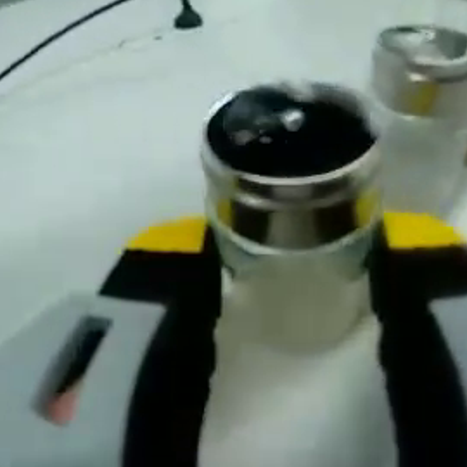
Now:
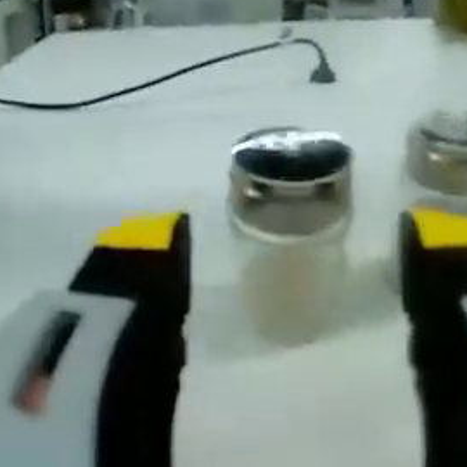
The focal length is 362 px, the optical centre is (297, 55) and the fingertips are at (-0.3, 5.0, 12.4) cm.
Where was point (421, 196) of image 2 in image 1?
[398, 123]
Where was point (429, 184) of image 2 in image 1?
[406, 109]
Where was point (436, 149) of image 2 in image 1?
[418, 68]
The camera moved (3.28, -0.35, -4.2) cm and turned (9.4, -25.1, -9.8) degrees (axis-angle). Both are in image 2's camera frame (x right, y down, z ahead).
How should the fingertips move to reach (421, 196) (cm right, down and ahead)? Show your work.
Same point in image 1: (398, 123)
Lens distortion: significant, but it mostly cancels in the depth
Corrected for the turn = (398, 123) rotated by (-9.4, 25.1, 9.8) degrees = (596, 254)
Disparity in x = 596 - 421 = 175 px
Pixels from centre = 596 - 297 = 299 px
Depth = (focal length * move right - pixels from centre * move ahead) / disparity = (362 * 3.28 - 299 * (-4.2)) / 175 = (1187.36 - (-1255.8)) / 175 = 2443.16 / 175 = 14.0 cm
Right of the camera ~ 5.3 cm
Down from the camera ~ 6.0 cm
Offset = (right, down, depth) - fingertips = (5.3, 6.0, 14.0) - (-0.3, 5.0, 12.4) = (5.6, 1.0, 1.6) cm
Between the fingers? no
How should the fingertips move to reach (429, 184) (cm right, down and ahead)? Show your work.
Same point in image 1: (406, 109)
Lens distortion: significant, but it mostly cancels in the depth
Corrected for the turn = (406, 109) rotated by (-9.4, 25.1, 9.8) degrees = (611, 239)
Disparity in x = 611 - 429 = 182 px
Pixels from centre = 611 - 297 = 314 px
Depth = (focal length * move right - pixels from centre * move ahead) / disparity = (362 * 3.28 - 314 * (-4.2)) / 182 = (1187.36 - (-1318.8)) / 182 = 2506.16 / 182 = 13.8 cm
Right of the camera ~ 5.6 cm
Down from the camera ~ 5.4 cm
Offset = (right, down, depth) - fingertips = (5.6, 5.4, 13.8) - (-0.3, 5.0, 12.4) = (5.9, 0.4, 1.4) cm
Between the fingers? no
